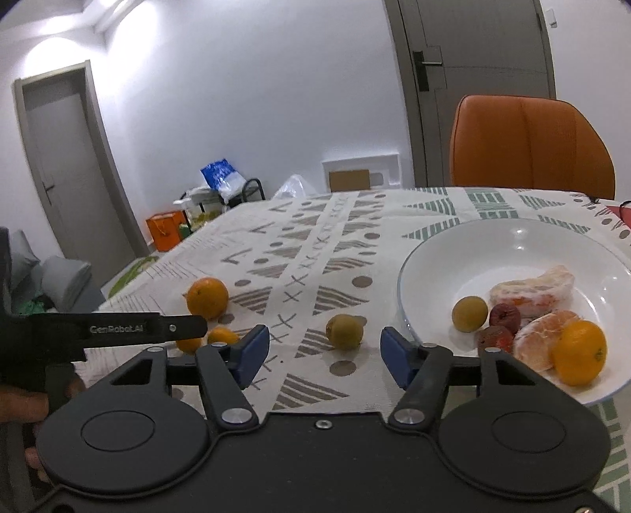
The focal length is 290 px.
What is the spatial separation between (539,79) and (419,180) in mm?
994

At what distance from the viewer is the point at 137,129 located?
2016 millimetres

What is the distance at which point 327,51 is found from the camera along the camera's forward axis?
1368 millimetres

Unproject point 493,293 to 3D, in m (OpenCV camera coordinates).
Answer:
(0.133, 0.026, 0.204)

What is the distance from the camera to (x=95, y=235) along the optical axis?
2062 mm

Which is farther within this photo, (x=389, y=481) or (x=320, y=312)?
(x=320, y=312)

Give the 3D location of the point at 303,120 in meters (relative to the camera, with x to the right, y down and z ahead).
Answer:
(-0.127, -0.852, 1.648)

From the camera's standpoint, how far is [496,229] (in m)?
0.249

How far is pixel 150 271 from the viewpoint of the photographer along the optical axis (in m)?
0.408

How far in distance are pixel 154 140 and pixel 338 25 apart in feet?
5.622

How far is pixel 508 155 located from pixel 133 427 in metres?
0.781

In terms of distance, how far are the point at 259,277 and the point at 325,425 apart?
27.1cm

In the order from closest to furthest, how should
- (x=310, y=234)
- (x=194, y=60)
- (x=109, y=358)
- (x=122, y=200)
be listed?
(x=109, y=358)
(x=310, y=234)
(x=194, y=60)
(x=122, y=200)

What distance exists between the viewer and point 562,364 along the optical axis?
124 millimetres

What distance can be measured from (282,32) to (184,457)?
1930 mm

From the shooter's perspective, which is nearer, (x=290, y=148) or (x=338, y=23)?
(x=338, y=23)

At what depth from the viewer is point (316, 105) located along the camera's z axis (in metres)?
1.574

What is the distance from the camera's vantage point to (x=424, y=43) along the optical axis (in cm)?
119.0

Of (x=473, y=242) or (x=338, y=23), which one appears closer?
(x=473, y=242)

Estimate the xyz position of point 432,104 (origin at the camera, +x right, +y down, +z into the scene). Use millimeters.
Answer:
(590, -853, 1368)

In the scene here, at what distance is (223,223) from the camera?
1.727 feet

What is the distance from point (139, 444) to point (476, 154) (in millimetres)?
706

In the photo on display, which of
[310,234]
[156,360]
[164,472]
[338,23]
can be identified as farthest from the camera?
[338,23]
